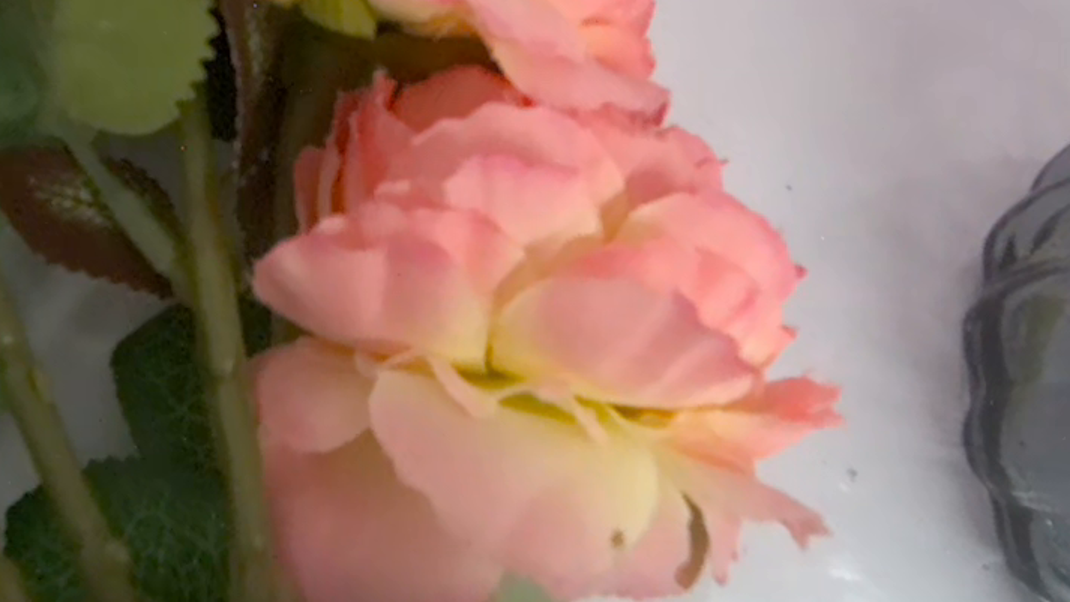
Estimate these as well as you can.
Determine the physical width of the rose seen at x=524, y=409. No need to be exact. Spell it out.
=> six centimetres
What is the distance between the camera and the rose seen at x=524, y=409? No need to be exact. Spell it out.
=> ten centimetres
